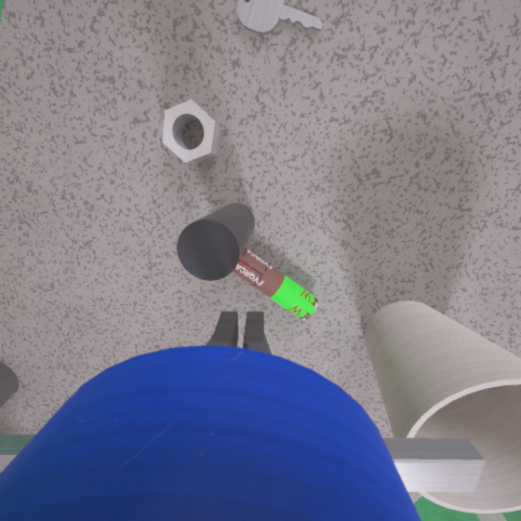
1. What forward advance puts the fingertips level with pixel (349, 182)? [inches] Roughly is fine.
3 inches.
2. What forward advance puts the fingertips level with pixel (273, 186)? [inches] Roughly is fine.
3 inches.
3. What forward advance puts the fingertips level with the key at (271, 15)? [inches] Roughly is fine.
3 inches.
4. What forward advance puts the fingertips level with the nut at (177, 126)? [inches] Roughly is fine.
3 inches.
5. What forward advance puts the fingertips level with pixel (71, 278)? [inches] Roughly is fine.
4 inches.
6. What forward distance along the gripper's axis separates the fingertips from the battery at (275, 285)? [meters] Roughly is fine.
0.06 meters.
